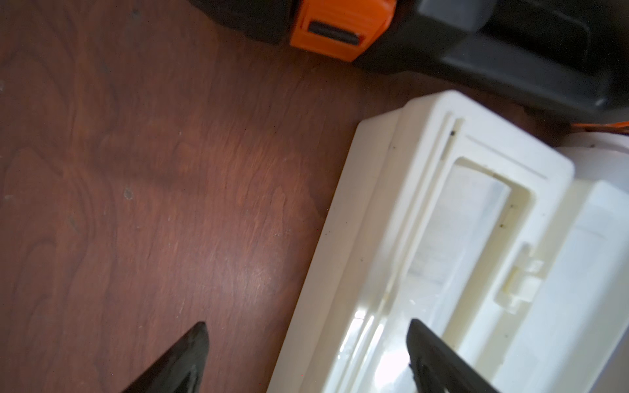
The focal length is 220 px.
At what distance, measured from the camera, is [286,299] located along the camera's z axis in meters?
0.177

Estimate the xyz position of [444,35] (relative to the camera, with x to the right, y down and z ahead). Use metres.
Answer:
(0.054, -0.062, 0.089)

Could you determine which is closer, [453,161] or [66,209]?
[453,161]

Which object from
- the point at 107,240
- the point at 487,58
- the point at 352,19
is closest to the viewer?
the point at 352,19

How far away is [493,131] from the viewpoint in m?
0.092

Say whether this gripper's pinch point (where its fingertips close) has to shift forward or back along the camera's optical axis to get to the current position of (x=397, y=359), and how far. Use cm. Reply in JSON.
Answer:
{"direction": "forward", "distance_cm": 2.4}

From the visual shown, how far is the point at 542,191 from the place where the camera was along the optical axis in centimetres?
10.7

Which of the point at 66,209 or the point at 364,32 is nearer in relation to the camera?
the point at 364,32

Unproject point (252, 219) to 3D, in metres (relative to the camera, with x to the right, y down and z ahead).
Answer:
(-0.041, 0.013, 0.156)

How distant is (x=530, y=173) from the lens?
0.338 ft

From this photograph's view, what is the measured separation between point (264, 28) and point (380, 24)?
0.182 ft

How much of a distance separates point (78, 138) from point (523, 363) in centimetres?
28.7

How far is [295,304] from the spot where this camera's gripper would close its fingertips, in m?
0.092

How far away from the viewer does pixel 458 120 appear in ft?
0.286

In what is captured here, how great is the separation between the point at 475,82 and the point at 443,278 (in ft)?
0.349

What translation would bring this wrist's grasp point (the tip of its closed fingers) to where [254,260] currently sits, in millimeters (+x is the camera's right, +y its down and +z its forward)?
(-42, -8, 68)

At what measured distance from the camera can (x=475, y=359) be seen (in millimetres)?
125

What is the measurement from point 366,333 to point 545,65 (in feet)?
0.556

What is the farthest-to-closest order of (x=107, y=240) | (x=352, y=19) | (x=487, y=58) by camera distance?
(x=107, y=240)
(x=487, y=58)
(x=352, y=19)

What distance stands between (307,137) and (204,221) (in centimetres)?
8.8

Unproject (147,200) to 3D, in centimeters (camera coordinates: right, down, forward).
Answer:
(-10.3, 0.0, 13.9)

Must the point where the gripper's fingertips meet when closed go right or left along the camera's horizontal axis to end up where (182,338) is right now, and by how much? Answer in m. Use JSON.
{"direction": "left", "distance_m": 0.047}

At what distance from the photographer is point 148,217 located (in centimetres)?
14.2

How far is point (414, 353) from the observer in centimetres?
8.8

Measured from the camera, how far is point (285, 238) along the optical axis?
0.165 metres

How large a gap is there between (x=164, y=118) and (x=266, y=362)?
190mm
